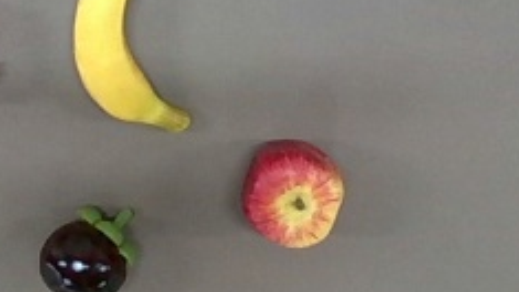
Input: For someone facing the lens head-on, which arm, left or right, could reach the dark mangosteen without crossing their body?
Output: Right
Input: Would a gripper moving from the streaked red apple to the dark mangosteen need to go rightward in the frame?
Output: No
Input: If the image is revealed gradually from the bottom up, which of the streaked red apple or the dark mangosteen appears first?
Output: The dark mangosteen
